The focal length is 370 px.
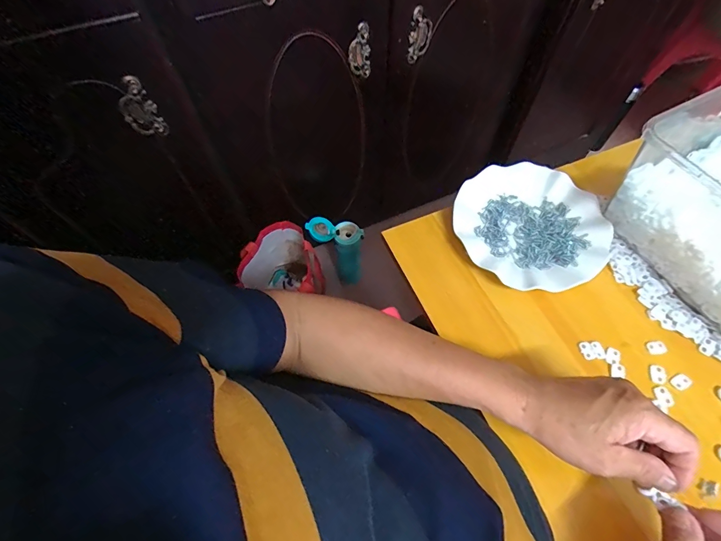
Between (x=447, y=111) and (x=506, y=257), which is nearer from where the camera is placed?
(x=506, y=257)

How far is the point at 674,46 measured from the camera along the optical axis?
114.4cm

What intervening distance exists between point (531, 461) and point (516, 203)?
1.010 feet

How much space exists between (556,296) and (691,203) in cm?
18.1

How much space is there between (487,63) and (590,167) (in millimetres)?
356

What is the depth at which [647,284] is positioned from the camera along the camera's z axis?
0.431 metres

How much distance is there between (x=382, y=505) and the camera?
0.230m

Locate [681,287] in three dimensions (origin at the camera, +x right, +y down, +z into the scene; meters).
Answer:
(0.357, 0.018, 0.410)

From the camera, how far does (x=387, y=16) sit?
23.30 inches

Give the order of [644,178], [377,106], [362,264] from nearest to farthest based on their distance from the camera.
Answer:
[644,178]
[377,106]
[362,264]

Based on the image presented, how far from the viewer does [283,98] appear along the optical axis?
0.636 metres

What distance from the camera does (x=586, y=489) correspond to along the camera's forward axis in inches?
14.40

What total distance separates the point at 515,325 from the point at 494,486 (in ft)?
0.603

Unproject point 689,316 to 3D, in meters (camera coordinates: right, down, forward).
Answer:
(0.366, 0.051, 0.411)

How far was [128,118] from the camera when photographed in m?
0.479

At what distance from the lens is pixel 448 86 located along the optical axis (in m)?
0.764

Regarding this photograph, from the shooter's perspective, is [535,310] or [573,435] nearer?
[573,435]

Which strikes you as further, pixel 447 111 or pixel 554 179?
pixel 447 111

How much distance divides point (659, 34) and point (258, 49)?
2.948ft

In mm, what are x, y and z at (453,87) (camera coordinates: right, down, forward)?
(193, -381, 768)

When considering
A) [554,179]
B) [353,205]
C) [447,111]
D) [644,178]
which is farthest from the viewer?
[353,205]

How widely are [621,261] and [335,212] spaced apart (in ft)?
2.048

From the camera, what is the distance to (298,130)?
71.0 cm
